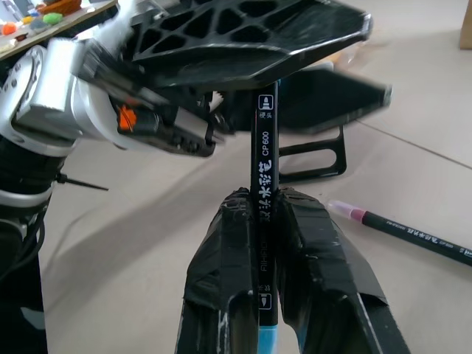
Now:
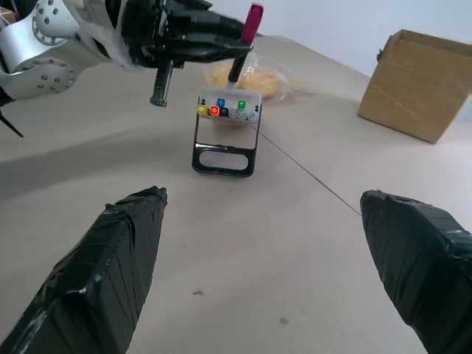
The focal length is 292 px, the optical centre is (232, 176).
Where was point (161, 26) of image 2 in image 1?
moved
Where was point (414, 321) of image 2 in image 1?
on the gripper
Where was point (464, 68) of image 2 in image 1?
out of view
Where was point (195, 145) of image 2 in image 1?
hidden
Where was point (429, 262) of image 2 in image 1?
on the gripper
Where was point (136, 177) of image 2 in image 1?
[208, 207]
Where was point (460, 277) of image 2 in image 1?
on the gripper
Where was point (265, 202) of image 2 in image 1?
[373, 203]
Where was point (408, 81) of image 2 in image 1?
out of view
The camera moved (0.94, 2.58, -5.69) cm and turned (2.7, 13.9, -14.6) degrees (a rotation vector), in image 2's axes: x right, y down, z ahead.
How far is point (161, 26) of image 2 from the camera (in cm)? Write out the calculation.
In image 1: it moved, so can't triangulate
Depth by eye ≈ 21.5 cm
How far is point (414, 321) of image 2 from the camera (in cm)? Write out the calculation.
In image 1: it moves with the camera, so can't triangulate
Depth by eye ≈ 7.0 cm
